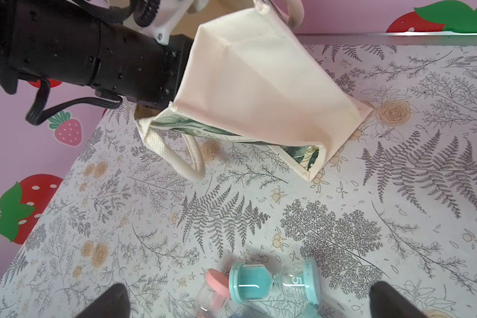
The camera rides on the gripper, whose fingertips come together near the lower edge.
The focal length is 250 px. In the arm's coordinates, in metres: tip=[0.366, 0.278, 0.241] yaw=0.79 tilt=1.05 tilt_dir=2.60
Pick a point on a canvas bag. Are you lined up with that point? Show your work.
Canvas bag: pixel (261, 86)
Spot straight below the gripper: (325, 311)
Offset right in the picture ≈ -0.008 m
Offset up in the picture ≈ 0.157 m
Picture right, in the arm's axes = (cos(yaw), sin(yaw)) = (cos(0.79), sin(0.79)) = (0.704, 0.710)
Picture up, in the arm's axes = (-sin(yaw), cos(yaw)) = (-0.710, 0.704)
Move = offset right × picture right + offset up × picture up = -0.008 × (0.704, 0.710) + 0.157 × (-0.710, 0.704) = (-0.117, 0.105) m
Target = tip + move = (0.366, 0.278) + (-0.117, 0.105) = (0.249, 0.383) m
Distance to move = √((-0.117)² + 0.105²) = 0.157 m
Lined up (within 0.02 m)? 0.157 ≥ 0.02, so no
